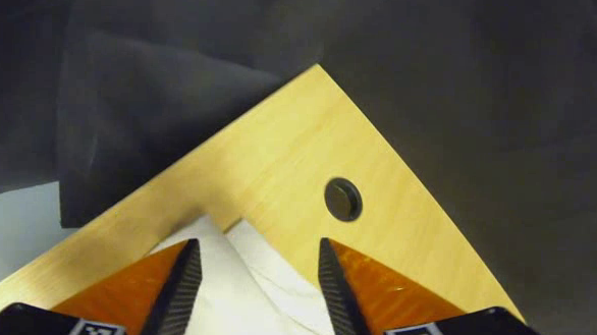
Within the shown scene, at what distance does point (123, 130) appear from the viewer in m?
0.475

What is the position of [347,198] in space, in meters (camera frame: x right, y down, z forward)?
(0.060, 0.043, 0.389)

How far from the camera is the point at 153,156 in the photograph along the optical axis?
0.531 m

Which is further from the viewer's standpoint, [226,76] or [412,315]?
[226,76]

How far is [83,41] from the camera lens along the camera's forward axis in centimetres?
33.4

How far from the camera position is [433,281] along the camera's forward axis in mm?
429

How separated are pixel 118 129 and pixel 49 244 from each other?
1.741 ft

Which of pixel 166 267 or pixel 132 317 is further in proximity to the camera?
pixel 166 267

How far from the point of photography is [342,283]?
0.118m

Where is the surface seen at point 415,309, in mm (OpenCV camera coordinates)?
(41, 56, 98)

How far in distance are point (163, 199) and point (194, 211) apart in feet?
0.096

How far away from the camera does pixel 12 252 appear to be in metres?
0.588

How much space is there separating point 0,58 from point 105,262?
33.1 cm

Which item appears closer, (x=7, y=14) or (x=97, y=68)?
(x=7, y=14)

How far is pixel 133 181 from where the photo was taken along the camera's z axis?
22.71 inches

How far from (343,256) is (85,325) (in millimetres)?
105

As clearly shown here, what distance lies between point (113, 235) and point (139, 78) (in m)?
0.300

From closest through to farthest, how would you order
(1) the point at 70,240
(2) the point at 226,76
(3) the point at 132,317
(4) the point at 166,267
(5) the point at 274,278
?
(3) the point at 132,317, (4) the point at 166,267, (1) the point at 70,240, (5) the point at 274,278, (2) the point at 226,76

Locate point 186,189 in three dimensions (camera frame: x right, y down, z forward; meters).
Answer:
(-0.096, 0.024, 0.271)

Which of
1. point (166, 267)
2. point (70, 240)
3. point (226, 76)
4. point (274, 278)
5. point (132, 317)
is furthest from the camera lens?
point (226, 76)

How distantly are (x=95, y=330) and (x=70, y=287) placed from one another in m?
0.162

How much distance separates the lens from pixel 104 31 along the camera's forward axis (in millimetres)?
333

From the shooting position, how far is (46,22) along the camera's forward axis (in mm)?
266
